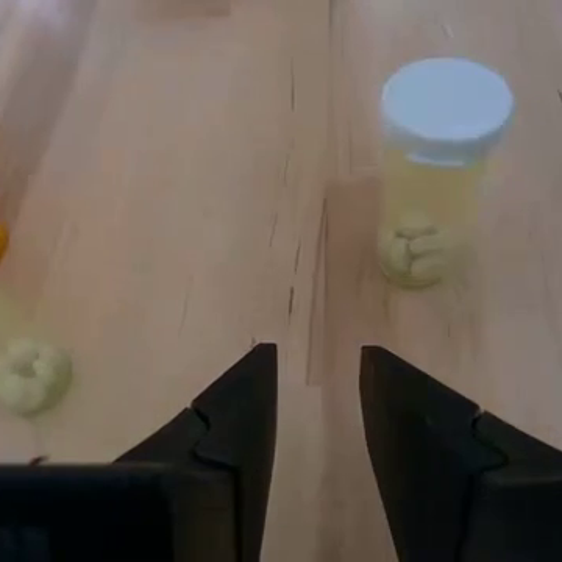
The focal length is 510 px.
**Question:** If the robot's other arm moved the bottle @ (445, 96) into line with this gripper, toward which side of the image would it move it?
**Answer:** Left.

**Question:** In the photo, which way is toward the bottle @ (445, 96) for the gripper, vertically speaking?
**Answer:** Up.

